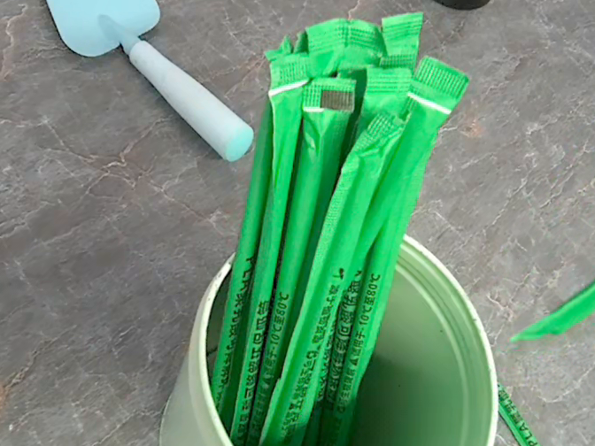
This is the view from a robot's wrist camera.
Give me the range from the camera to the spot at (574, 247). In cm, please. Just the number.
45.7
Tell me the distance from the viewpoint to the spot at (166, 365). In cm, please. Just the number.
33.2
What's the straight distance from the spot at (164, 85) over to the spot at (574, 247) in cm? Just the number.
32.0
